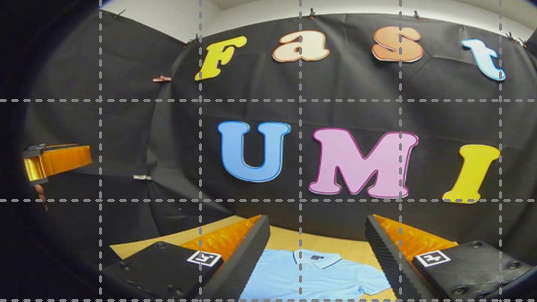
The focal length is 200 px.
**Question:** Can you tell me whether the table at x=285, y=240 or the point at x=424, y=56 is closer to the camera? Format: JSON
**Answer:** {"answer": "point at x=424, y=56"}

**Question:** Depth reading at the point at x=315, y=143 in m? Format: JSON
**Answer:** {"answer_m": 0.682}

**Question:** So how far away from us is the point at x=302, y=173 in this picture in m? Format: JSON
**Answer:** {"answer_m": 0.727}

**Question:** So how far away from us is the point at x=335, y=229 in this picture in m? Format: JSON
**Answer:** {"answer_m": 0.740}

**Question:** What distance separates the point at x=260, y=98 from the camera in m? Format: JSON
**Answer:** {"answer_m": 0.772}

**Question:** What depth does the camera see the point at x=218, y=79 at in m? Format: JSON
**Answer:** {"answer_m": 0.861}

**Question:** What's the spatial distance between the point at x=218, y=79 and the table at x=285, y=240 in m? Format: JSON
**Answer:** {"answer_m": 0.895}

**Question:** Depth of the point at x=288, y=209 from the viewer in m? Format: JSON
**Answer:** {"answer_m": 0.808}

